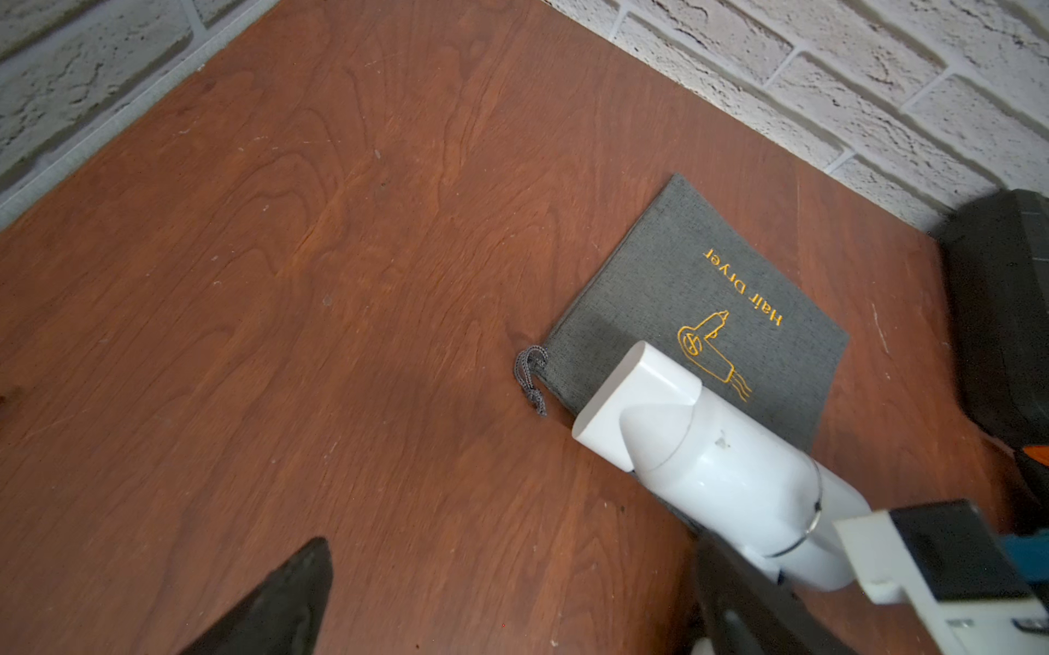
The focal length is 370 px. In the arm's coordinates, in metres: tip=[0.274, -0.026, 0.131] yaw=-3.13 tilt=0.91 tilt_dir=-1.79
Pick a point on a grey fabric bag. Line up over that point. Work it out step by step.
Grey fabric bag: at (683, 290)
Where the gripper would land: (454, 524)
Gap right in the picture ≈ 0.179 m
Gap up in the picture ≈ 0.164 m
Picture right, in the arm's axes = (cos(yaw), sin(yaw)) = (cos(-3.13), sin(-3.13)) = (-1.000, -0.012)
Picture up, in the arm's axes = (-sin(yaw), cos(yaw)) = (0.012, -1.000)
Move = gap right * picture right + gap up * picture up = 0.179 * (-1.000, -0.012) + 0.164 * (0.012, -1.000) = (-0.177, -0.166) m
New position = tip + move = (0.274, -0.026) + (-0.177, -0.166) = (0.097, -0.192) m
Length of the move = sqrt((-0.177)^2 + (-0.166)^2) = 0.243 m
Lined up before moving (within 0.02 m)? 0.243 >= 0.02, so no
